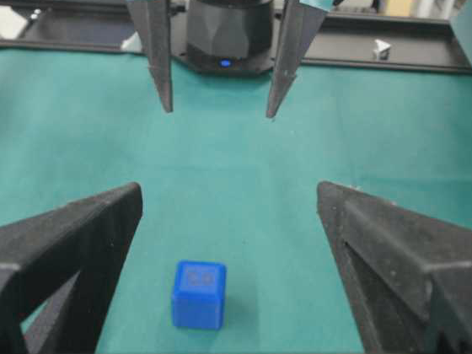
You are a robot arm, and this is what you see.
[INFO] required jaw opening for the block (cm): 3.9
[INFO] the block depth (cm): 40.4
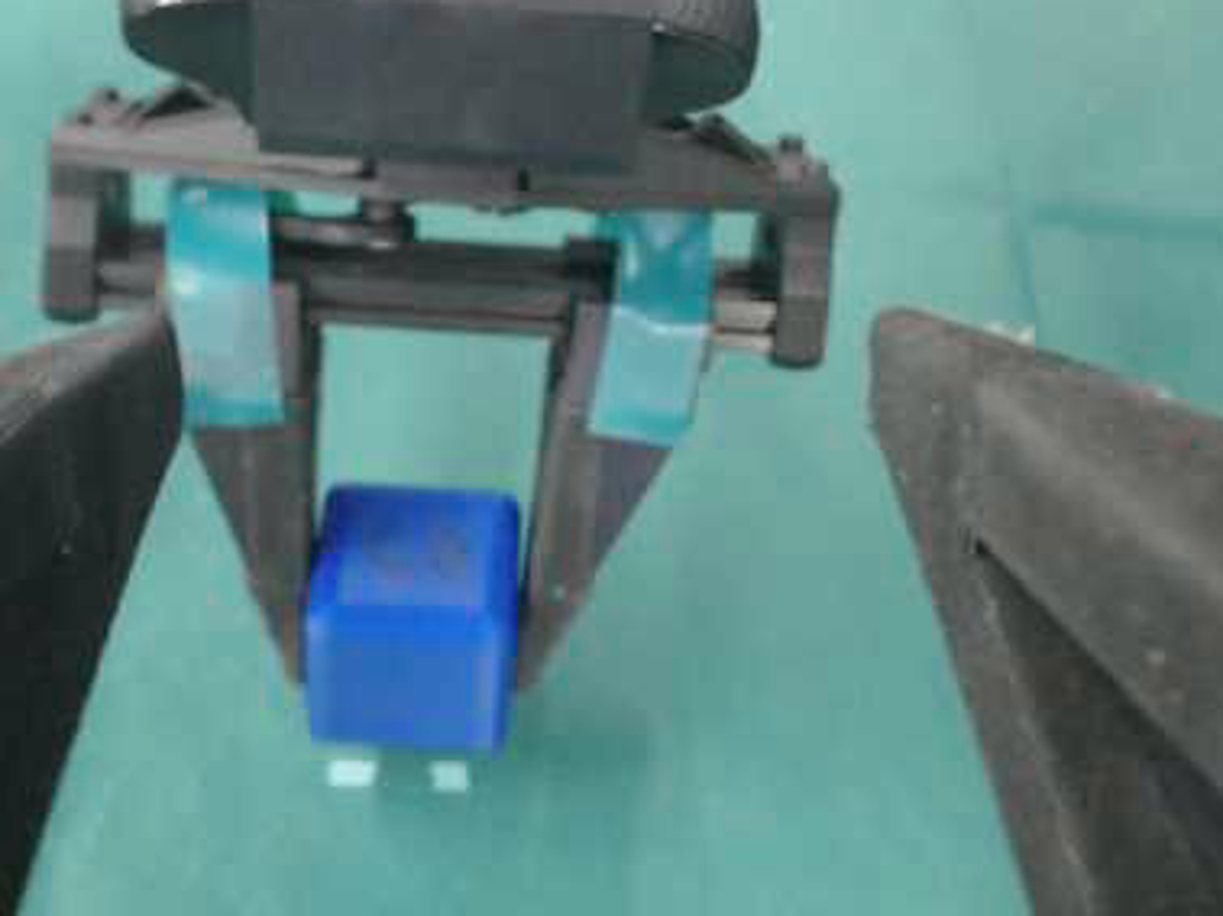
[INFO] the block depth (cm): 35.5
